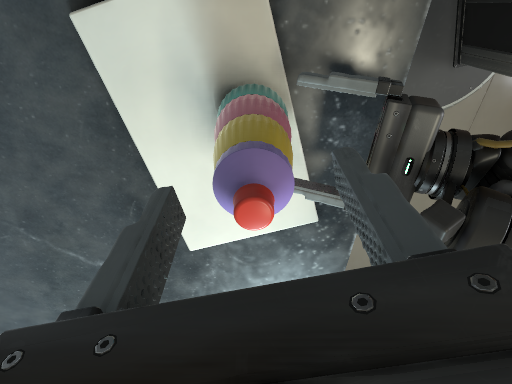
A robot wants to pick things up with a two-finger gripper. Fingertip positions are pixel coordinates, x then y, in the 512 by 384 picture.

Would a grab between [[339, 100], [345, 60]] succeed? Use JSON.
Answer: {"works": true}

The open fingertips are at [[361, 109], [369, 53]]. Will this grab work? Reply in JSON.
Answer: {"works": true}

